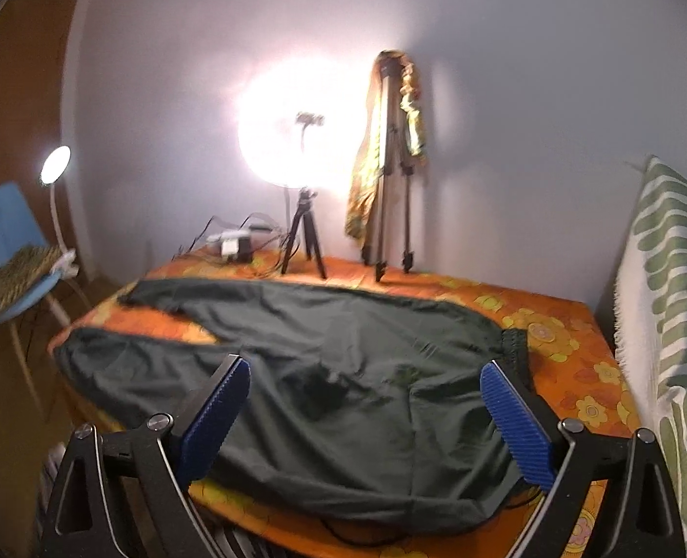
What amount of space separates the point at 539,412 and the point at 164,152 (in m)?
1.140

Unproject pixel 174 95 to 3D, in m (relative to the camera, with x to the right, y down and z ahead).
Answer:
(-0.562, -0.590, 0.732)

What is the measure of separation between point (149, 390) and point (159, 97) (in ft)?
3.090

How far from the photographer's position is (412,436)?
31.3 centimetres

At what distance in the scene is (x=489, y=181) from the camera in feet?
1.870

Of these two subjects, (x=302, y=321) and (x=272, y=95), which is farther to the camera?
(x=272, y=95)

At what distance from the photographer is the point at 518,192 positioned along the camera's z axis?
0.555 m

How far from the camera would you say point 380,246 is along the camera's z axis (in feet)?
2.092

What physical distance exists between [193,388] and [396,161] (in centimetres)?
56.6

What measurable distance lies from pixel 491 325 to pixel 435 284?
7.93 inches

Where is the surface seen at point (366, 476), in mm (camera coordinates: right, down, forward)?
(21, 212, 272)

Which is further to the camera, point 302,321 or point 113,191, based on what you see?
point 113,191

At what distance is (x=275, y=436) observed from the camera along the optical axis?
0.314 m

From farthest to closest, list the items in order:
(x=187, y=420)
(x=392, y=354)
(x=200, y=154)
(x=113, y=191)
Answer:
(x=113, y=191), (x=200, y=154), (x=392, y=354), (x=187, y=420)

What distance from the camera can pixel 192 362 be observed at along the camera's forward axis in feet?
1.412

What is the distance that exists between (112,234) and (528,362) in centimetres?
172.9

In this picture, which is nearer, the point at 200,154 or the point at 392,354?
the point at 392,354

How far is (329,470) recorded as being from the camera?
277mm

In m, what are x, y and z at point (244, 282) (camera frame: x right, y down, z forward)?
(-0.212, 0.007, 0.623)

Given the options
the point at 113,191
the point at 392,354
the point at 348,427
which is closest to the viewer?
the point at 348,427

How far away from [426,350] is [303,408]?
20.5 cm

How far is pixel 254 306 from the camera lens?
0.576m

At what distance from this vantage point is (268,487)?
0.792ft
